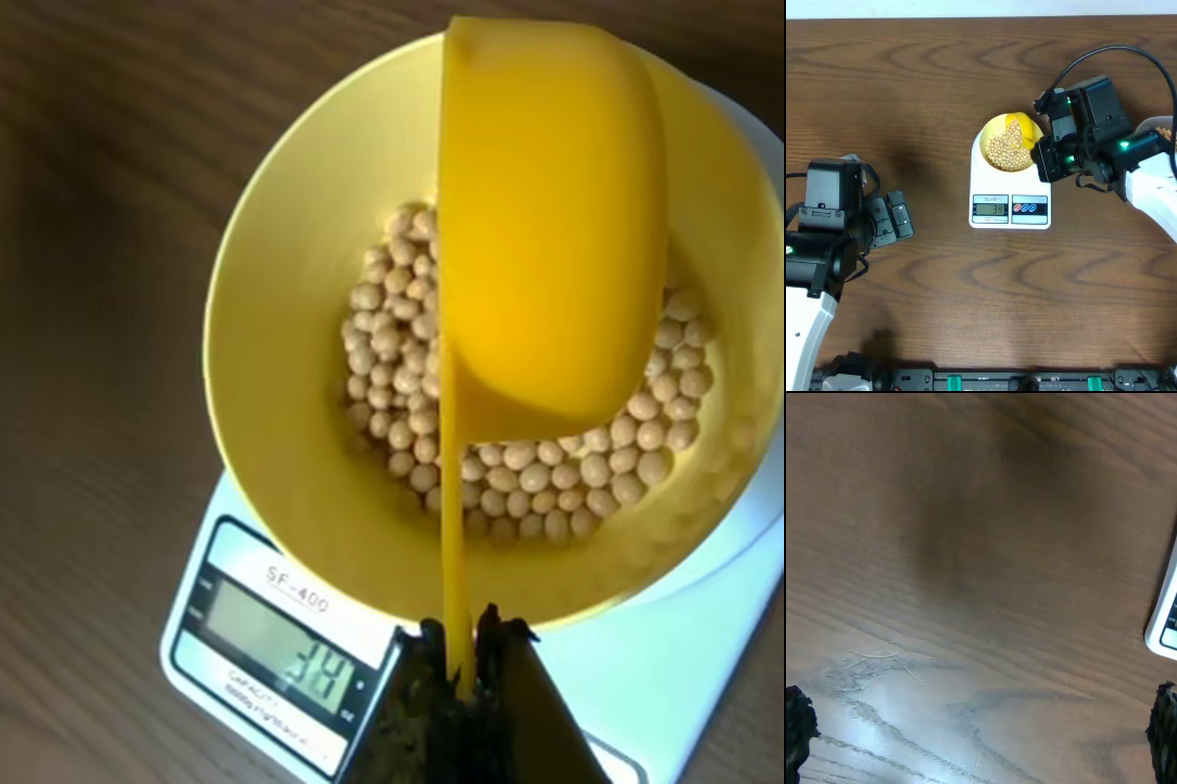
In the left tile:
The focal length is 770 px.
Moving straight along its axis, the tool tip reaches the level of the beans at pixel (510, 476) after 9 centimeters.
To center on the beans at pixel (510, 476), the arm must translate right.
